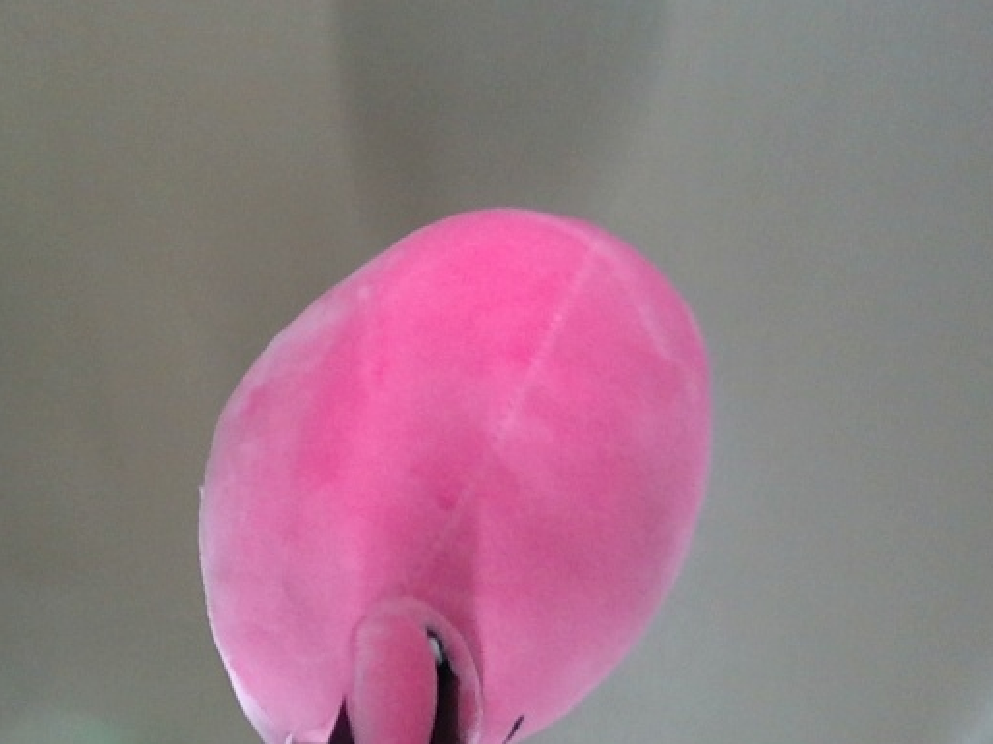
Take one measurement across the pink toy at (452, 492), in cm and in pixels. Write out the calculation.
Actual size ≈ 15.8 cm
Edge pixels: (259, 731), (641, 260)
Apparent size = √((641 − 259)² + (731 − 260)²) = 606 px
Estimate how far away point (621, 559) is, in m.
0.18
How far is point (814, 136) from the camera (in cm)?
38.5
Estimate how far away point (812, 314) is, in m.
0.42
